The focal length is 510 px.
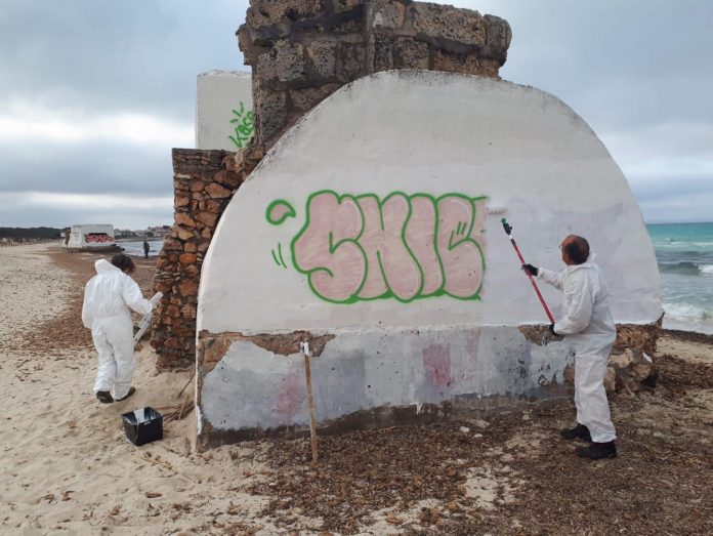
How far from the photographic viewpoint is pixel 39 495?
3842mm

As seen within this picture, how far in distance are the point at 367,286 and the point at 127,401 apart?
331 centimetres

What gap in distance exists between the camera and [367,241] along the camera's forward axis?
15.0 feet

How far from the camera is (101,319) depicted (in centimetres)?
570

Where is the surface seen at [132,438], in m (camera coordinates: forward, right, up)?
(4.71, -2.08, -1.58)

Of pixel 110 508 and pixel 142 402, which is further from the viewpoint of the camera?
pixel 142 402

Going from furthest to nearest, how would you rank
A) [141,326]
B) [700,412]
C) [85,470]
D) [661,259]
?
[661,259], [141,326], [700,412], [85,470]

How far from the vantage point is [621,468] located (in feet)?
12.8

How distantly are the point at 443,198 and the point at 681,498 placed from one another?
2.92m

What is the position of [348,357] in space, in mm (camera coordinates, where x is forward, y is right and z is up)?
(4555, -69, -799)

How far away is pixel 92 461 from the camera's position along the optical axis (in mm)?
4422

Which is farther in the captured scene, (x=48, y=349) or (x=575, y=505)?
(x=48, y=349)

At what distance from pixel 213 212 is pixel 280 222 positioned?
7.17ft

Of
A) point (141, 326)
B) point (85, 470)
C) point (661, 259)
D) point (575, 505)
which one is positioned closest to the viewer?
point (575, 505)

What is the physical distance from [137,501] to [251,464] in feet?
2.82

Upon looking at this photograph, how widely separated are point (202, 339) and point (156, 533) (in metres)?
1.49

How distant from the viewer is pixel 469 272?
4824mm

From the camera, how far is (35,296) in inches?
666

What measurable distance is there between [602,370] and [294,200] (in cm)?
290

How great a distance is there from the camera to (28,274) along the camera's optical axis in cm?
2459

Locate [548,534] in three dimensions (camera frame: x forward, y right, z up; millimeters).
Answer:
(3150, 1190, -1651)

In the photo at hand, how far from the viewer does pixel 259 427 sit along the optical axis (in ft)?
14.6
